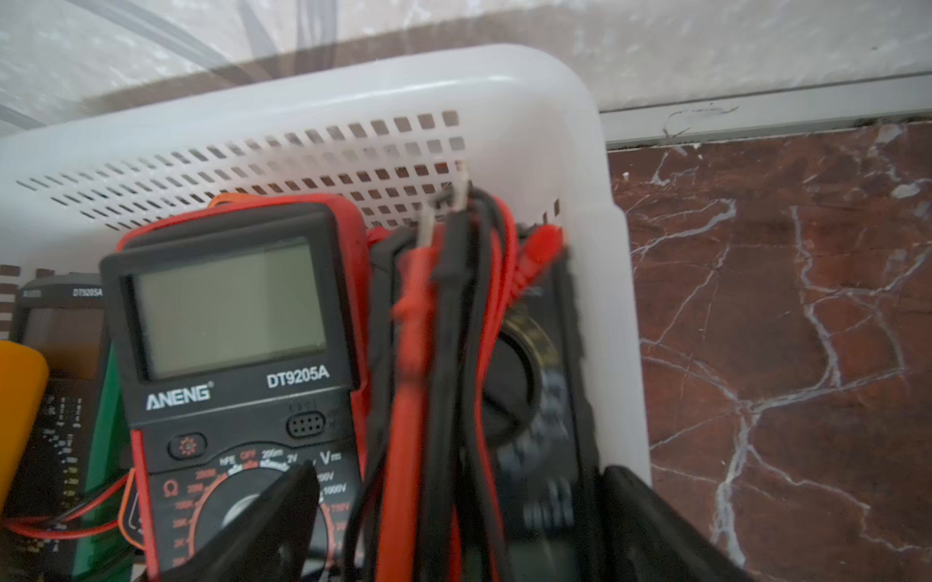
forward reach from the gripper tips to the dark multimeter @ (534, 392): 0.5 in
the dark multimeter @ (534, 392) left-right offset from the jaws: right by 0.9 in
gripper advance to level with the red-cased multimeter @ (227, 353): 1.0 in
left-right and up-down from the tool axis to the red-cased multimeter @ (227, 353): left by 3.0 in, up by 0.9 in
